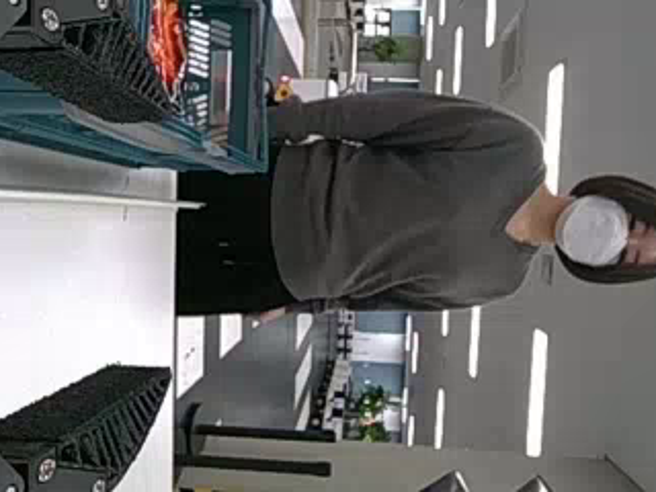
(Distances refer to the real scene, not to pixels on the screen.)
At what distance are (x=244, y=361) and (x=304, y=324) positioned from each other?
146.08 inches

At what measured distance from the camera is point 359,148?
865 mm

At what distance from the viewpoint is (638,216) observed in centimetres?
80.5

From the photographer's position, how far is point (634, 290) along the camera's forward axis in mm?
2711

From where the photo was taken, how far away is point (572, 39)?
145.99 inches

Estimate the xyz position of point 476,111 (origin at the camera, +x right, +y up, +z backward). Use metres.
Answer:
(0.275, 0.249, -0.815)

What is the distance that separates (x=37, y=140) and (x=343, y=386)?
9.68 meters

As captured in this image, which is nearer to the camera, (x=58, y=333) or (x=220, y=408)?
(x=58, y=333)

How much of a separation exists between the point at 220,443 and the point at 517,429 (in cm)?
317.1

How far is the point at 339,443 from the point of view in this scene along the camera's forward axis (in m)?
3.04

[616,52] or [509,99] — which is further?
[509,99]

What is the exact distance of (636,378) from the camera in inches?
103.97

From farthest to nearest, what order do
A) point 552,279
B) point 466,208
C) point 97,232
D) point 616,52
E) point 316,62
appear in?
point 316,62
point 552,279
point 616,52
point 466,208
point 97,232

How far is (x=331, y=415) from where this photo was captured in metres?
9.10

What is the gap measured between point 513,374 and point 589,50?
3.23 meters

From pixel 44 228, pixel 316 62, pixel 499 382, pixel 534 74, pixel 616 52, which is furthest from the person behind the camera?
pixel 316 62

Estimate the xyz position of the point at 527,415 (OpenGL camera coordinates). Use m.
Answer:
(1.969, -1.668, -4.328)

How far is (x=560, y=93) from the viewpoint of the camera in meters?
3.88

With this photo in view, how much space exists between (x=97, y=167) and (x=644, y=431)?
317.0cm

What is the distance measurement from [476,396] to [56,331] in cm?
663.1

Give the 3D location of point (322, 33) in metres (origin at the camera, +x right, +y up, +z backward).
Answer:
(-0.077, 3.398, -7.073)

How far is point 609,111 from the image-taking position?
3.09m

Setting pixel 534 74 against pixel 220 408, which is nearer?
pixel 220 408
